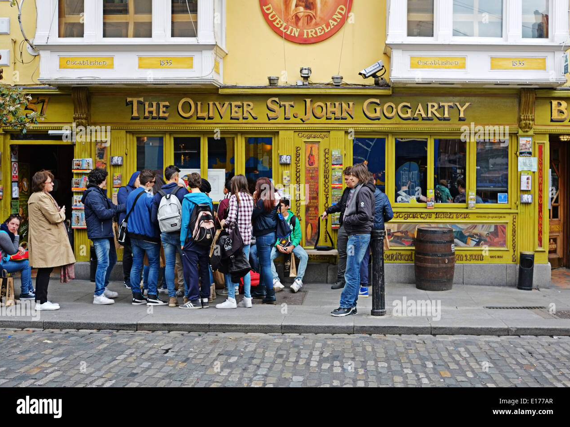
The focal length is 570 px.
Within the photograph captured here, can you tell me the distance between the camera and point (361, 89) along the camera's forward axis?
10.5 m

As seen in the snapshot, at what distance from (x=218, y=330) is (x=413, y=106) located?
5726 mm

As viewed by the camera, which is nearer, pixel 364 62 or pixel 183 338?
pixel 183 338

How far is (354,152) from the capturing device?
35.4 feet

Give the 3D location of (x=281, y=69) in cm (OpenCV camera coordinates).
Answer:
(-6, -273, 1072)

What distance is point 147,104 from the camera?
1076 centimetres

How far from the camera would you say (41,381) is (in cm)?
535

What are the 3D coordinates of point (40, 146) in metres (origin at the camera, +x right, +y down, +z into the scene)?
(-5.16, -1.41, 11.94)

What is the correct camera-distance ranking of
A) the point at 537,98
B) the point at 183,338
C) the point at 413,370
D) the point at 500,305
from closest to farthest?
the point at 413,370
the point at 183,338
the point at 500,305
the point at 537,98

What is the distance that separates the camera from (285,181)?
10.7 metres

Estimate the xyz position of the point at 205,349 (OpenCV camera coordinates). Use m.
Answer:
(-0.93, 1.59, 6.63)

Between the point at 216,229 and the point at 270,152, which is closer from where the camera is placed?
the point at 216,229

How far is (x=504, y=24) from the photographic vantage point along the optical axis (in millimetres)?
10025

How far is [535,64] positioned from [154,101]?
6916 mm

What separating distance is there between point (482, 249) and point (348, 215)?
161 inches

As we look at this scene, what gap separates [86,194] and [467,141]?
6867mm

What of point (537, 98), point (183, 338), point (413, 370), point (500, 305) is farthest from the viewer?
point (537, 98)

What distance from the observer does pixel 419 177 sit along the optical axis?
35.5ft

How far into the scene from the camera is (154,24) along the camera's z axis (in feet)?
33.2

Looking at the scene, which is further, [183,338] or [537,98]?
[537,98]

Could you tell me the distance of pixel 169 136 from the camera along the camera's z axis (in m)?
11.0

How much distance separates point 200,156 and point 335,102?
110 inches

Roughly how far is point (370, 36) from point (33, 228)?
679 cm
